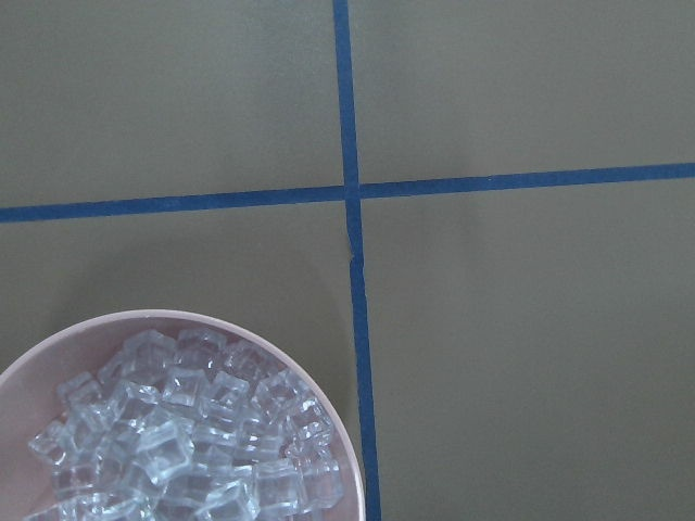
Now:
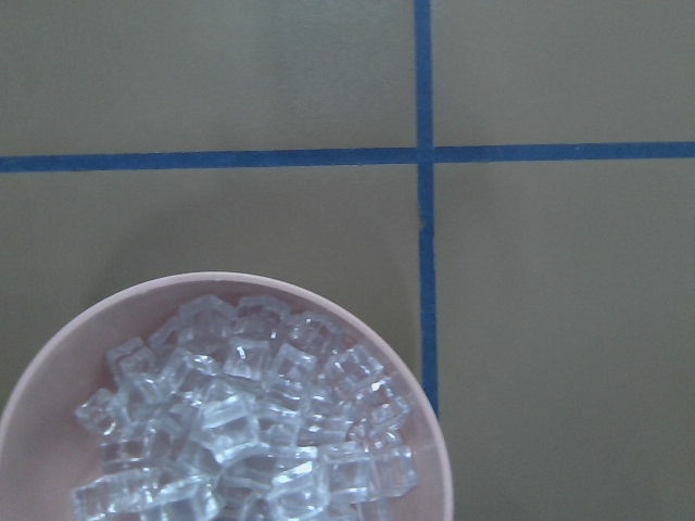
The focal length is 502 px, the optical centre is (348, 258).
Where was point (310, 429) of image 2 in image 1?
[246, 448]
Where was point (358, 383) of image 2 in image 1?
[285, 405]
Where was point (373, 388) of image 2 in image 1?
[303, 407]
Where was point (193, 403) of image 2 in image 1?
[138, 430]
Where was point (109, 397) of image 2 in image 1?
[59, 428]
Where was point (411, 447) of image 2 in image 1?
[338, 462]
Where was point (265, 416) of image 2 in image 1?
[202, 439]
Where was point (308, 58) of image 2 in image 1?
[242, 109]
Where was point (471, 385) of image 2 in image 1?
[405, 403]
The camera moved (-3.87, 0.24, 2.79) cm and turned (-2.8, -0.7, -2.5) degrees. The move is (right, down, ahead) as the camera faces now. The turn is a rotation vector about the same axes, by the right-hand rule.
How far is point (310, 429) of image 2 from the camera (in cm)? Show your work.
Match in image 1: (246, 448)
Lens distortion: small
Corrected for the turn = (246, 448) rotated by (2.8, 0.7, 2.5) degrees = (247, 416)
Disparity in x = 247 - 310 = -63 px
Pixels from centre = 247 - 348 = -101 px
Depth = (focal length * move right - pixels from centre * move ahead) / disparity = (502 * (-3.87) - (-101) * 2.79) / (-63) = (-1942.74 - (-281.79)) / (-63) = -1660.95 / (-63) = 26.4 cm
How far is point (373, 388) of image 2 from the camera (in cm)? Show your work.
Match in image 1: (303, 407)
Lens distortion: small
Corrected for the turn = (303, 407) rotated by (2.8, 0.7, 2.5) degrees = (304, 379)
Disparity in x = 304 - 373 = -69 px
Pixels from centre = 304 - 348 = -44 px
Depth = (focal length * move right - pixels from centre * move ahead) / disparity = (502 * (-3.87) - (-44) * 2.79) / (-69) = (-1942.74 - (-122.76)) / (-69) = -1819.98 / (-69) = 26.4 cm
